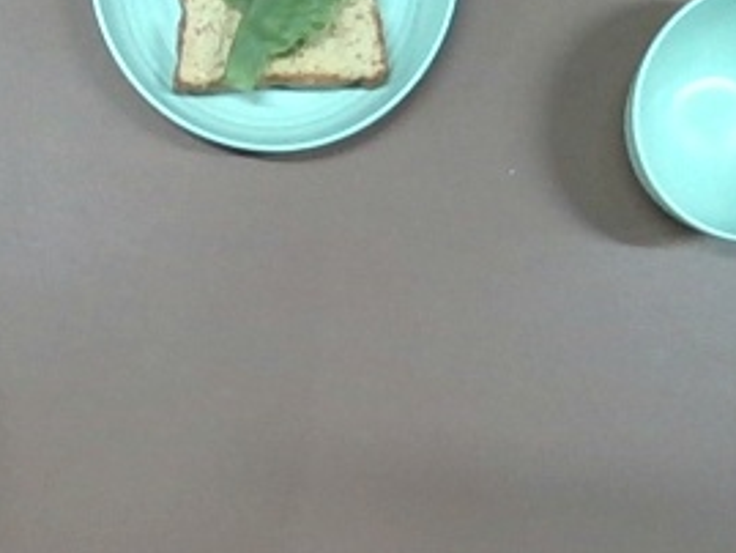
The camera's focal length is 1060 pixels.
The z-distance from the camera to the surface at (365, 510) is 62.0 centimetres.
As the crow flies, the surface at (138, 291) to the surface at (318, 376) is 11.5 centimetres.
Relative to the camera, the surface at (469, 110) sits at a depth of 63.6 centimetres.
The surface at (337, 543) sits 61.7 centimetres from the camera.
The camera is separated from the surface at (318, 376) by 61.8 centimetres.
